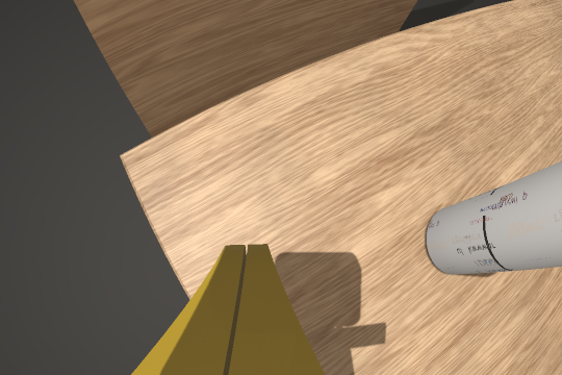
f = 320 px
Input: What is the distance that the fingertips are from the can seen at (528, 223) in centimetres? No need to be exact. Just the number.
Output: 13
Input: For the spot at (399, 90), what's the left/right correction for the gripper in centimetres? No need to be exact.
Output: 12 right
Input: How far does the TCP still need to travel forward to reach the level of the spot at (481, 225) in centimetres? No need to be exact. Just the number.
Output: 6
Input: how far ahead along the gripper direction is the spot at (399, 90)
I need it in centimetres. No need to be exact. Just the number.
Output: 19
